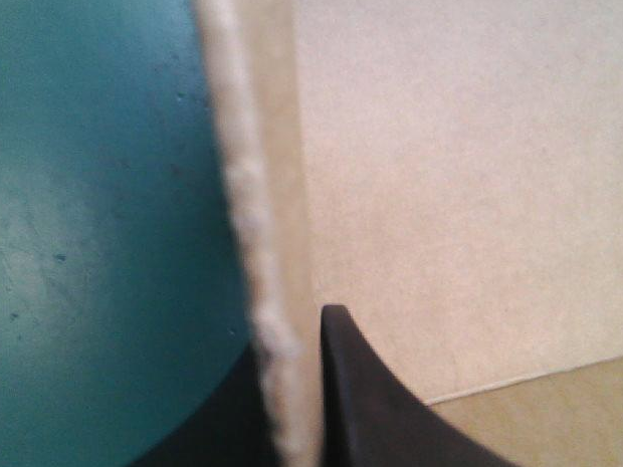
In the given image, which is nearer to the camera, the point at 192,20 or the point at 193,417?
the point at 193,417

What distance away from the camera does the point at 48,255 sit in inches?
7.19

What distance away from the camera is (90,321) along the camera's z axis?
19.0 cm

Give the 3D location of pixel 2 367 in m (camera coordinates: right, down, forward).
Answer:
(-0.119, 0.051, 0.194)

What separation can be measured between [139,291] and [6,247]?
4.9cm

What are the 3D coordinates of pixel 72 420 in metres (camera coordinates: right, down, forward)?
(-0.094, 0.074, 0.200)

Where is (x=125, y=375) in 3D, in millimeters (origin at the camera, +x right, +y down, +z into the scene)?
(-73, 55, 197)

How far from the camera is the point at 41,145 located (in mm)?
173

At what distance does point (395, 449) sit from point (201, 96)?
143mm

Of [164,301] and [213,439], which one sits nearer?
[213,439]

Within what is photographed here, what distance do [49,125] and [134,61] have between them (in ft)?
0.121

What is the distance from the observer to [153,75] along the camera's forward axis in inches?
6.74

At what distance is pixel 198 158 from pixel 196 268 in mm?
42

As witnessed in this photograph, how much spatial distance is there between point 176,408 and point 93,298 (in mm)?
55

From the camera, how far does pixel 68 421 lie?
0.656 ft

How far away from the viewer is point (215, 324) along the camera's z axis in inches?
7.73

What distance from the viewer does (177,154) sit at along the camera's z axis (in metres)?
0.179

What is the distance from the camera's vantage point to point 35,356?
19.2 cm

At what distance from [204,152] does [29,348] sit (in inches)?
3.97

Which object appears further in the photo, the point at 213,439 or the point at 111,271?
the point at 111,271

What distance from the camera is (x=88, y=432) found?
0.202 m
